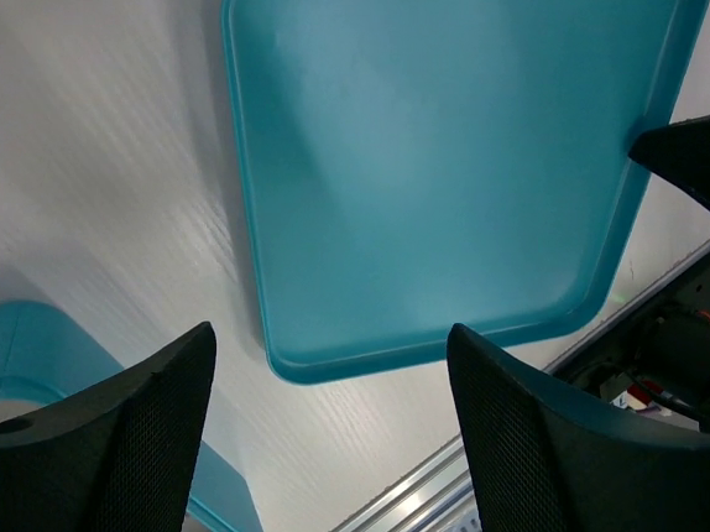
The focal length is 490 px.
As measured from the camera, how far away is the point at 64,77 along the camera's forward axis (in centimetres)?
16.5

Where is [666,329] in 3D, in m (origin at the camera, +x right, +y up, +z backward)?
(0.240, -0.049, -0.378)

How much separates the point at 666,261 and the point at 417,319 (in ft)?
0.799

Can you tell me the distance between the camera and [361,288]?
9.49 inches

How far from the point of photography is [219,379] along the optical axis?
0.796 feet

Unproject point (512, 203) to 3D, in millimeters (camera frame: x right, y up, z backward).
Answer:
(76, 30, -237)

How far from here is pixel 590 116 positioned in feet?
0.718

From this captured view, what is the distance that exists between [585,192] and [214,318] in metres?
0.191

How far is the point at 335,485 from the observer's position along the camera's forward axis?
0.317m

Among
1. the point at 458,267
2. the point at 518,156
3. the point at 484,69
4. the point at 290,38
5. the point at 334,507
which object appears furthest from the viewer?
the point at 334,507

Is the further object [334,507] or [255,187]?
[334,507]

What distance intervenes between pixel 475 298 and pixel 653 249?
0.192 metres

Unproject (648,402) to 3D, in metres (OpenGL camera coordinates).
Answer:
(0.268, -0.125, -0.444)

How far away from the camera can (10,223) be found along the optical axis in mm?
175

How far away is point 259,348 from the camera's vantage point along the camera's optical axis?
24.6 cm

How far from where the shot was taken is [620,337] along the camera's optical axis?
0.380 m

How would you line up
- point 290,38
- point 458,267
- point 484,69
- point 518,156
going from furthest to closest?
point 458,267 > point 518,156 > point 484,69 > point 290,38

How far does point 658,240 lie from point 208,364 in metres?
0.357

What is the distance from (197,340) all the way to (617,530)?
0.097 m

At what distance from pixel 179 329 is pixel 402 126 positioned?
135 mm

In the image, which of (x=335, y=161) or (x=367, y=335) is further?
(x=367, y=335)

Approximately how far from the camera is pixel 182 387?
0.361 ft

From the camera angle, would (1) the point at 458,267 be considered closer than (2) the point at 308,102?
No
